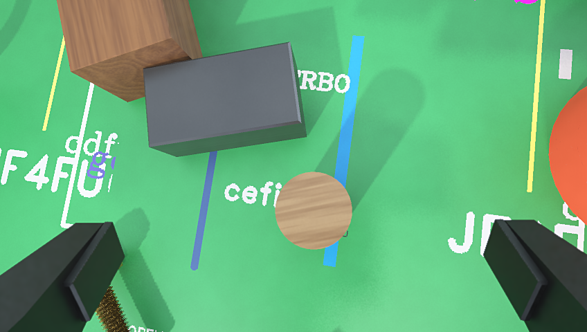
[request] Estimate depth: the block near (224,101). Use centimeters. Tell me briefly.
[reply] The block near (224,101) is at a depth of 17.0 cm.
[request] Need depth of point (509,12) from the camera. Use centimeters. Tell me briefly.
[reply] Point (509,12) sits 19.3 cm from the camera.
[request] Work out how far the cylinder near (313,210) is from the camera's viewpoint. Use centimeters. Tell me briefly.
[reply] The distance from the camera to the cylinder near (313,210) is 13.3 cm.
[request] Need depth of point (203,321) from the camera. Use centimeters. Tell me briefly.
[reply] The camera sees point (203,321) at a depth of 19.1 cm.
